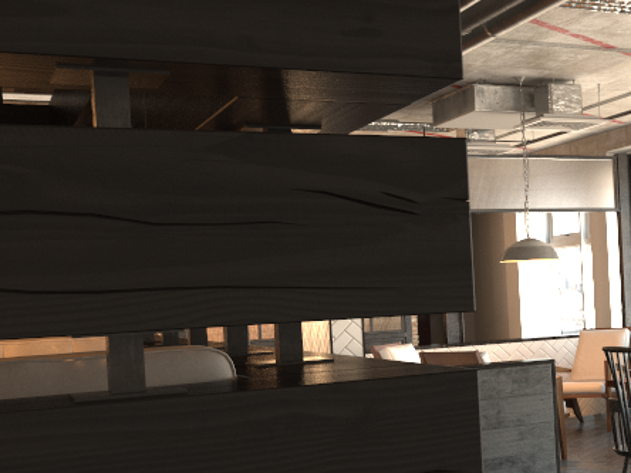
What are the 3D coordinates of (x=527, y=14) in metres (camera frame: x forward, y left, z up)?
(6.17, -0.99, 1.13)

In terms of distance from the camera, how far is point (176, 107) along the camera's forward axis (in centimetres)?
296

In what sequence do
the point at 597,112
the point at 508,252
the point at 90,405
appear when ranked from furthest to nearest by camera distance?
the point at 597,112
the point at 508,252
the point at 90,405

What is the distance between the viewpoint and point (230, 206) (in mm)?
1975

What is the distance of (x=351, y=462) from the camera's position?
78.3 inches

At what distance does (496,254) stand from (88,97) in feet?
44.9

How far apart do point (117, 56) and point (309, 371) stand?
67cm

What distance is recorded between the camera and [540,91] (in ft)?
34.2

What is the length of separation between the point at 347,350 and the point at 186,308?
23.8ft

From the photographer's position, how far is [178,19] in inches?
77.8

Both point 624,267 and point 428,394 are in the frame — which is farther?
point 624,267

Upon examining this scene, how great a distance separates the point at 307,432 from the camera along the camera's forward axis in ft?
6.49

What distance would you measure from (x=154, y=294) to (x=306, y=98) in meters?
0.52

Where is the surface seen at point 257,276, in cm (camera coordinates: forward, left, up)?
(198, 8, -6)

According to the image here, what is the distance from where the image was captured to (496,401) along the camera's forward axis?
8.15 meters

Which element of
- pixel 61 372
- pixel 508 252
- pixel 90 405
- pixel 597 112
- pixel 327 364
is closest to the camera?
pixel 90 405

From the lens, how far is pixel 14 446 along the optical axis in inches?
74.7

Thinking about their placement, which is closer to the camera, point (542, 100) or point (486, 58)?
point (486, 58)

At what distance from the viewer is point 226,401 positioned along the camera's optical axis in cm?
196

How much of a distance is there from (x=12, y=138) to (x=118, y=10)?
0.23 metres

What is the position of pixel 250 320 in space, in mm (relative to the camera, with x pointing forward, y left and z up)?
(1971, 88, -126)

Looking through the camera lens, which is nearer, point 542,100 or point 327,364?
point 327,364

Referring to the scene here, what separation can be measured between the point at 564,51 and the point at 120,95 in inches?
292
